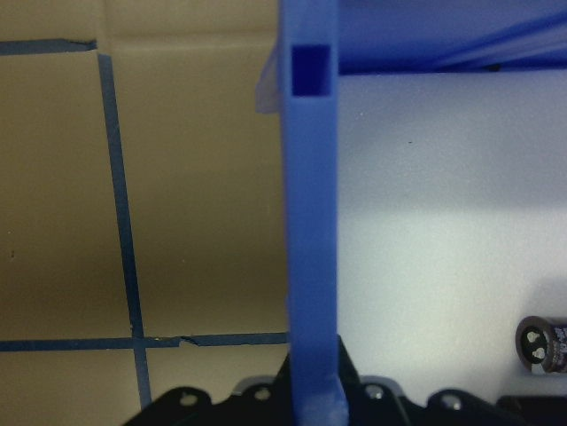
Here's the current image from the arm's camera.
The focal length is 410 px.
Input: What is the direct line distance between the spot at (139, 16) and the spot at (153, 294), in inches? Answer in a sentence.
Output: A straight line from the spot at (139, 16) to the spot at (153, 294) would be 8.5 in long.
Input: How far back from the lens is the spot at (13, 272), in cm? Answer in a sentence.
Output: The camera sees the spot at (13, 272) at a depth of 33.4 cm.
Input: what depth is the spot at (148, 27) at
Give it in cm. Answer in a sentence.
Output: From the viewpoint of this photo, the spot at (148, 27) is 30.2 cm away.
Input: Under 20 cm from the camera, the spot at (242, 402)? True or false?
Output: True.
